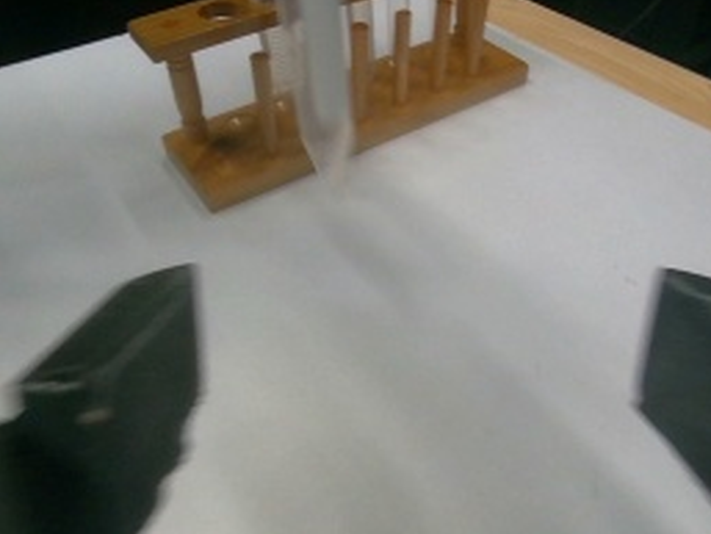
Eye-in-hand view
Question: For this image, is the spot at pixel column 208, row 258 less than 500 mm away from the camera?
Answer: Yes

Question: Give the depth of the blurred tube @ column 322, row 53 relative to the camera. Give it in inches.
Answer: 6.0 in

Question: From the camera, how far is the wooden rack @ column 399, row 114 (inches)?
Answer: 14.6 in

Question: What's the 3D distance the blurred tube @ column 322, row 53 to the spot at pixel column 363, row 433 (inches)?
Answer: 5.8 in

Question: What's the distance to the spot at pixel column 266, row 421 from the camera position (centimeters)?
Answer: 24.3 cm

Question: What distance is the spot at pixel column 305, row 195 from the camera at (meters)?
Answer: 0.343 m

